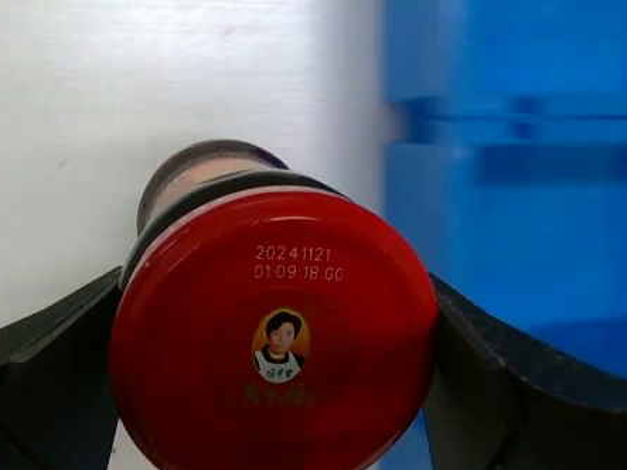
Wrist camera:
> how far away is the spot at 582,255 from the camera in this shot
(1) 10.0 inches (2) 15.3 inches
(2) 15.3 inches
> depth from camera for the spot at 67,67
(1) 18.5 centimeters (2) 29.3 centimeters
(2) 29.3 centimeters
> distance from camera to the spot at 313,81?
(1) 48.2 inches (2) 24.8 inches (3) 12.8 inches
(3) 12.8 inches
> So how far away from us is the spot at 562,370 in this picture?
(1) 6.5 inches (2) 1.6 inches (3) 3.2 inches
(3) 3.2 inches
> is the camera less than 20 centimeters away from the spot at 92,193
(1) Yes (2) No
(2) No
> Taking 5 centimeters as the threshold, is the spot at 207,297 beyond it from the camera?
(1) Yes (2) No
(1) Yes
